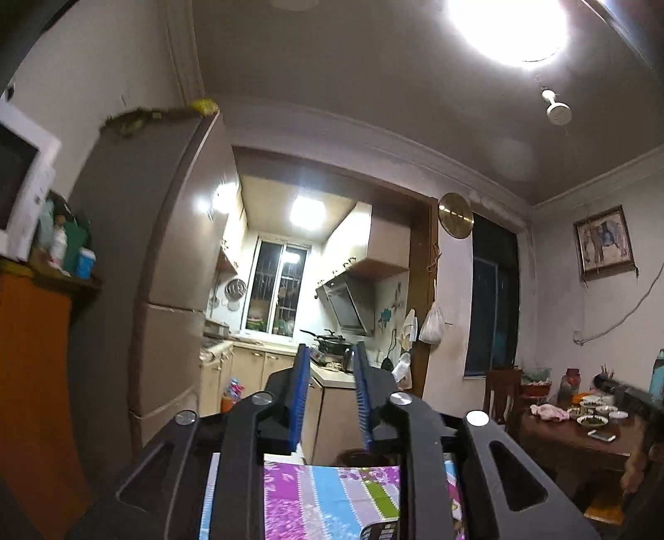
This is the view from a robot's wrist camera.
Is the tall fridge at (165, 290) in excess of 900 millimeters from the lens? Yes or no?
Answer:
No
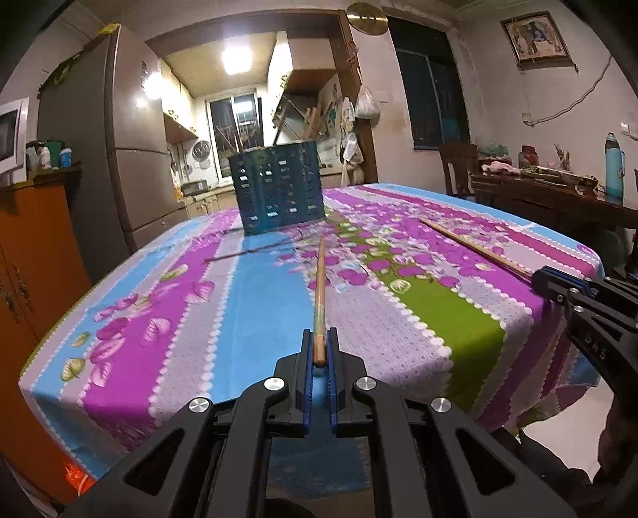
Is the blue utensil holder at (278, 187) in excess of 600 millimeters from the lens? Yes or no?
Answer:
No
